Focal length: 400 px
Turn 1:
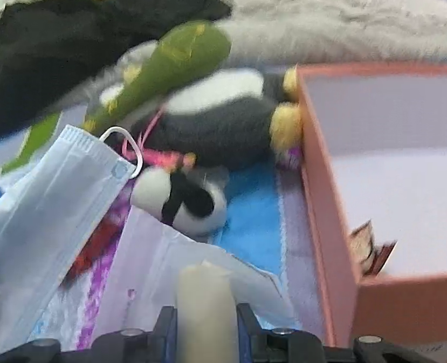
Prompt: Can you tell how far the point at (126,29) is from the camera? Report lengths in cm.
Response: 73.6 centimetres

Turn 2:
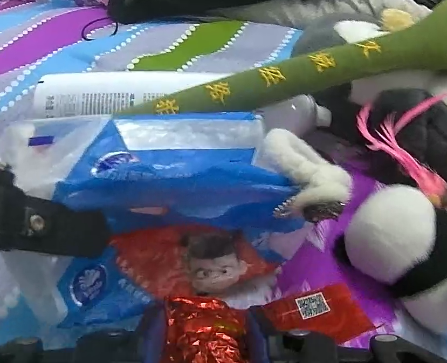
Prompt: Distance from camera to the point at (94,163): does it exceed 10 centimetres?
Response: yes

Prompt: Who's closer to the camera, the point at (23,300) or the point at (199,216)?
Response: the point at (199,216)

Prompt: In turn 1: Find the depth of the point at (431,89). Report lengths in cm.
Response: 44.7 centimetres

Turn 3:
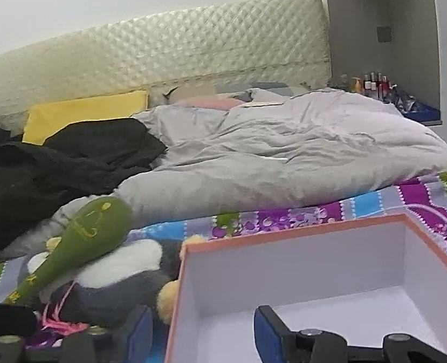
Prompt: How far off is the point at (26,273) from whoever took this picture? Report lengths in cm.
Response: 55.1 centimetres

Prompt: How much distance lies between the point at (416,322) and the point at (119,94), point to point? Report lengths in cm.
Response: 179.3 centimetres

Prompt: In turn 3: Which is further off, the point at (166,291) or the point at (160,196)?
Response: the point at (160,196)

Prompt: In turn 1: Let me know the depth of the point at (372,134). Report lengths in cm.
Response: 48.7 centimetres

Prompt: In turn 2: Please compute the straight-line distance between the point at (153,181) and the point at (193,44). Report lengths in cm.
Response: 35.9 centimetres

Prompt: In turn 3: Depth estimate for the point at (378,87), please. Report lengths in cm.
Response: 198.7 centimetres

